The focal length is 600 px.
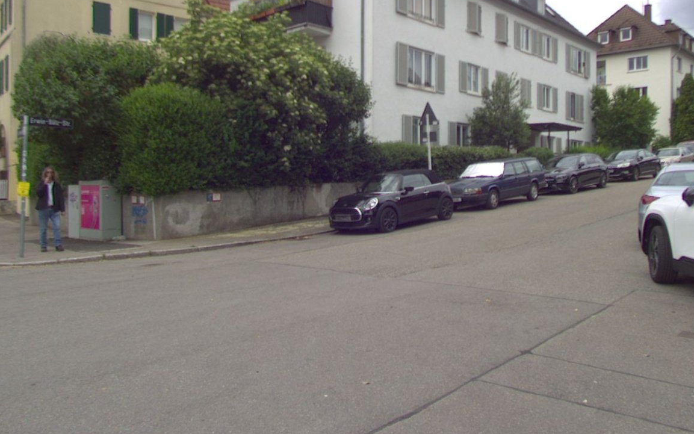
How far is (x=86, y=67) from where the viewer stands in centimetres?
1473

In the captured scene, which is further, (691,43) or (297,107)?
(691,43)

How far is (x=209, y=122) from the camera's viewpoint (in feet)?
48.4

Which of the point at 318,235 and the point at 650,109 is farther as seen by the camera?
the point at 650,109

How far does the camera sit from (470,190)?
17.8 m

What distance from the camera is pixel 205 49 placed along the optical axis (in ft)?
48.2

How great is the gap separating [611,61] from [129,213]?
52.4 meters

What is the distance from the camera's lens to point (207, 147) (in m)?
14.9

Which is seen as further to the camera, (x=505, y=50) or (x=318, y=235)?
(x=505, y=50)

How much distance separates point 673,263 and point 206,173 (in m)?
10.8

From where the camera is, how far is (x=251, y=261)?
33.9 ft

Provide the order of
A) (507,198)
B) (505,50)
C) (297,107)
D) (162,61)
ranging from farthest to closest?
(505,50)
(507,198)
(297,107)
(162,61)

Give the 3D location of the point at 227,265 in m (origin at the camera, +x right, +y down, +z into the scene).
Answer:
(-1.93, 0.76, 9.86)

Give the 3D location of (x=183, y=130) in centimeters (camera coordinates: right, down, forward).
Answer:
(-390, -200, 1435)

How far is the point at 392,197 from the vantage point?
14666 mm

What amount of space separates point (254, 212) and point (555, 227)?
7874 mm

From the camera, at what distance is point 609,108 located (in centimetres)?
3776

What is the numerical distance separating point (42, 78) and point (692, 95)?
50833mm

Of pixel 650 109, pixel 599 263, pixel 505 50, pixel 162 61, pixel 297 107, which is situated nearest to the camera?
pixel 599 263

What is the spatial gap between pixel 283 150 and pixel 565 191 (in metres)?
10.7

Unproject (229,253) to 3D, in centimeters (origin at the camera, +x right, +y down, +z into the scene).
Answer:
(-220, 66, 1143)

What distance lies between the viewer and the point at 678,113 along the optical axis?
50.1 meters

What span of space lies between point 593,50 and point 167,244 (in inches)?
1399
